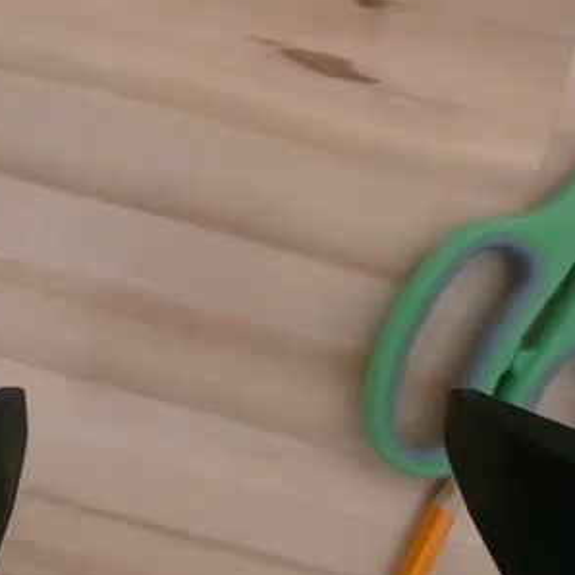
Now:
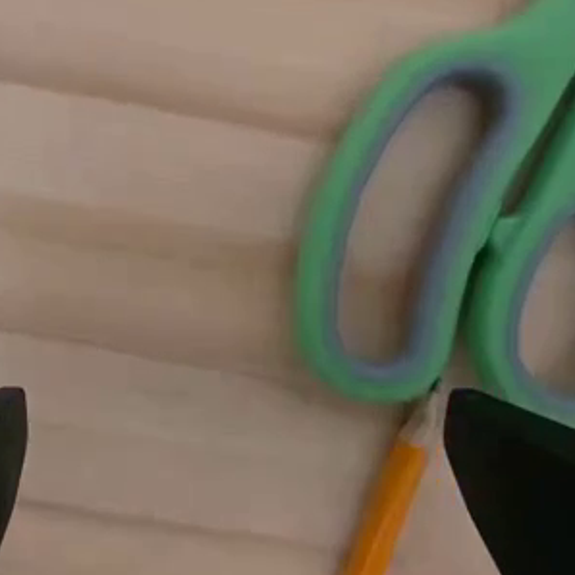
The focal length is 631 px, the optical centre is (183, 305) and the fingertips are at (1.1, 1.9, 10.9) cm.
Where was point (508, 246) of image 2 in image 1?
[525, 370]
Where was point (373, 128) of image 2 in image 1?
[433, 279]
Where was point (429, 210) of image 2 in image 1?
[469, 337]
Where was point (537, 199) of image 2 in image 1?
[548, 339]
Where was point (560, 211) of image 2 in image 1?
[565, 349]
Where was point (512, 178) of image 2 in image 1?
[531, 322]
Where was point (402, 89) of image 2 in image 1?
[456, 253]
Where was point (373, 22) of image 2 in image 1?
[431, 199]
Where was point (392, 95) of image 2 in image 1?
[449, 257]
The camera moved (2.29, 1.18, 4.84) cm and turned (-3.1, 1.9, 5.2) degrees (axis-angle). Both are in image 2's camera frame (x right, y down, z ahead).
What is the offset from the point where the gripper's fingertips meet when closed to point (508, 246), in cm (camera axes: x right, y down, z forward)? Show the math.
In image 1: (525, 370)
Lens distortion: small
Corrected for the turn = (525, 370) rotated by (3.1, -1.9, -5.2) degrees = (500, 305)
Disparity in y = 305 - 246 = 59 px
Pixels from centre = 305 - 305 = 0 px
Depth = (focal length · move down - pixels from centre · move ahead) / disparity = (631 · 1.18 - 0 · 4.84) / 59 = (744.58 - 0) / 59 = 744.58 / 59 = 12.6 cm
Right of the camera = (x - centre x) · depth / focal length = (508 - 183) · 12.6 / 631 = 6.5 cm
Down from the camera = (y - centre y) · depth / focal length = (246 - 305) · 12.6 / 631 = -1.2 cm
From the fingertips = (right, down, depth) - fingertips = (6.5, -1.2, 12.6) - (1.1, 1.9, 10.9) = (5.4, -3.1, 1.7) cm
Is that point where the fingertips would close? no
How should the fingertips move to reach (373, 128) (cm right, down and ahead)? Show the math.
In image 1: (433, 279)
Lens distortion: small
Corrected for the turn = (433, 279) rotated by (3.1, -1.9, -5.2) degrees = (405, 224)
Disparity in y = 224 - 128 = 96 px
Pixels from centre = 224 - 305 = -81 px
Depth = (focal length · move down - pixels from centre · move ahead) / disparity = (631 · 1.18 - (-81) · 4.84) / 96 = (744.58 - (-392.04)) / 96 = 1136.62 / 96 = 11.8 cm
Right of the camera = (x - centre x) · depth / focal length = (373 - 183) · 11.8 / 631 = 3.6 cm
Down from the camera = (y - centre y) · depth / focal length = (128 - 305) · 11.8 / 631 = -3.3 cm
From the fingertips = (right, down, depth) - fingertips = (3.6, -3.3, 11.8) - (1.1, 1.9, 10.9) = (2.5, -5.2, 0.9) cm
Is that point where the fingertips would close? no
